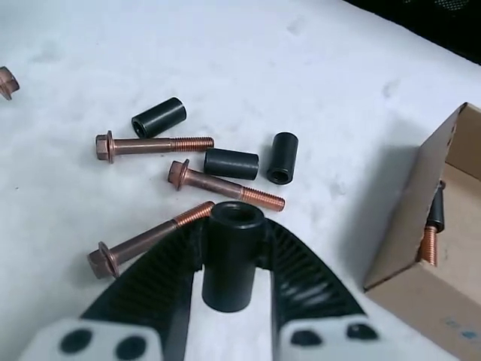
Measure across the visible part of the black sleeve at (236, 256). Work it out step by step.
Real span ≈ 4.3 cm
Edges: (229, 312), (243, 203)
Span in pixels = sqrt((243 - 229)^2 + (312 - 203)^2) = 110 px
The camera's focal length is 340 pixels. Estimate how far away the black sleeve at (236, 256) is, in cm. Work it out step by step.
Depth = focal length * real span / span in pixels = 340 * 4.3 / 110 = 13.3 cm
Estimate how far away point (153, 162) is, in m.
0.217
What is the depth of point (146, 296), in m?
0.090
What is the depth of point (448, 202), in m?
0.245
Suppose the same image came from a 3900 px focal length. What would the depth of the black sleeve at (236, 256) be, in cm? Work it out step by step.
Depth = focal length * real span / span in pixels = 3900 * 4.3 / 110 = 152.5 cm
